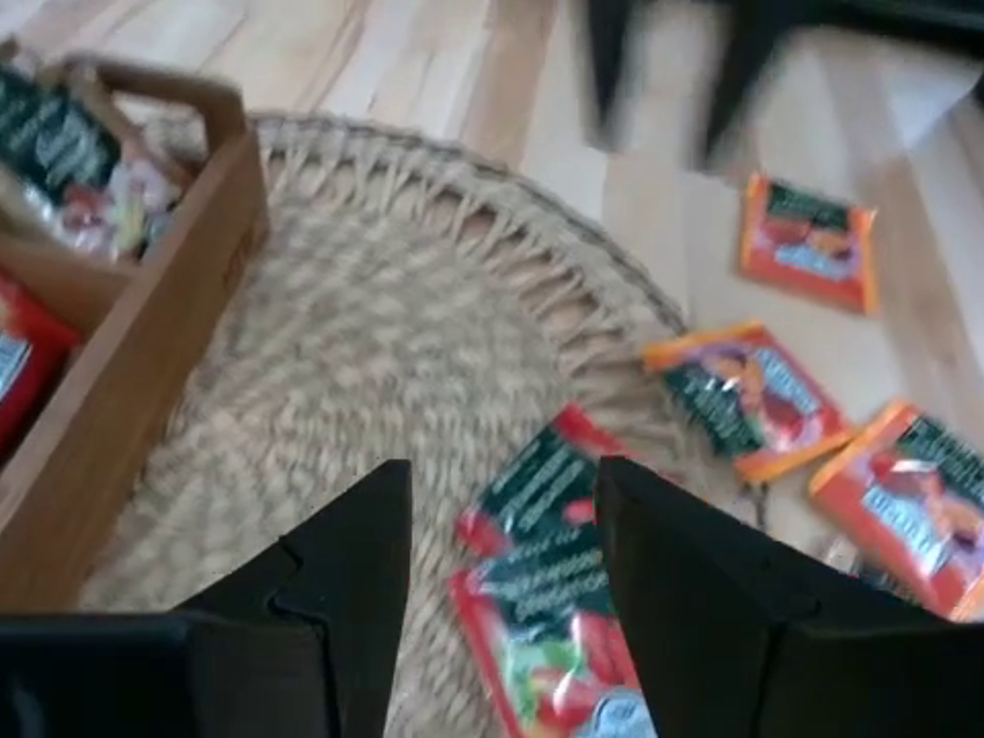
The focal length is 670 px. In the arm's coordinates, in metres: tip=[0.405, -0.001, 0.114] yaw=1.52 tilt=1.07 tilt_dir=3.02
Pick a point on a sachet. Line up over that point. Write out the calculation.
Sachet: at (538, 554)
Where the gripper would land: (438, 688)
Error right in the picture ≈ 0.030 m
Error up in the picture ≈ 0.039 m
Picture right, in the arm's axes = (cos(yaw), sin(yaw)) = (cos(1.52), sin(1.52)) = (0.051, 0.999)
Picture up, in the arm's axes = (-sin(yaw), cos(yaw)) = (-0.999, 0.051)
Move = error right · picture right + error up · picture up = 0.030 · (0.051, 0.999) + 0.039 · (-0.999, 0.051) = (-0.037, 0.032) m
Target = tip + move = (0.405, -0.001) + (-0.037, 0.032) = (0.368, 0.031) m
Distance to move = √((-0.037)² + 0.032²) = 0.049 m
Already lined up (within 0.02 m)? 0.049 ≥ 0.02, so no
